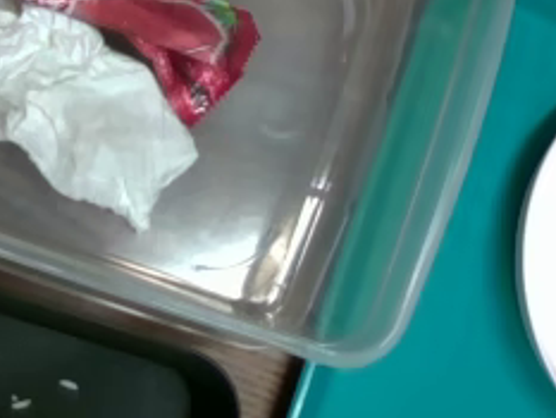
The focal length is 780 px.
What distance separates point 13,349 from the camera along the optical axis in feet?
0.958

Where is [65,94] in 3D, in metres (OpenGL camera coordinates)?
(-0.074, 0.041, -0.279)

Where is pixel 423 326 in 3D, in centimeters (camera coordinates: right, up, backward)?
(6.4, -5.1, -33.8)

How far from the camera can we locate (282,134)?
0.327 m

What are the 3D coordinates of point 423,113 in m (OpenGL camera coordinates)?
(0.052, 0.034, -0.274)

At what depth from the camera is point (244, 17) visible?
0.286 metres

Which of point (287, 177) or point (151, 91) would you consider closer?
point (151, 91)

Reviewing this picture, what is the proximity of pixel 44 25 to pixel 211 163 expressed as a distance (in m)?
0.085

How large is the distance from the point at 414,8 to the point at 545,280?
0.138 meters

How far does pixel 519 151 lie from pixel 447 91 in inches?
5.02

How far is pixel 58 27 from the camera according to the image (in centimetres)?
27.0

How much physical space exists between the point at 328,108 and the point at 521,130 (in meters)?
0.098

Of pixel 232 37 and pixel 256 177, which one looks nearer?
pixel 232 37

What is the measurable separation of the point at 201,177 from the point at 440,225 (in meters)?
0.117

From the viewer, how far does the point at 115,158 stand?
0.287 m

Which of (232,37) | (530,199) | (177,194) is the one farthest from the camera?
(530,199)

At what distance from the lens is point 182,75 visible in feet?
0.976

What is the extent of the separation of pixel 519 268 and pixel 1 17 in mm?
231

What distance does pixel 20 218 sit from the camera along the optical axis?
297 mm

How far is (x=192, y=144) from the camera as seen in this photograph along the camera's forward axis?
301mm

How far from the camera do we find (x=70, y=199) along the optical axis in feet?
0.992

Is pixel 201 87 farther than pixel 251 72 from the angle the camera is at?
No

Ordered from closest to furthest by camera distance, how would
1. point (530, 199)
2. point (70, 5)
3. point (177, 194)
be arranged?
point (70, 5), point (177, 194), point (530, 199)
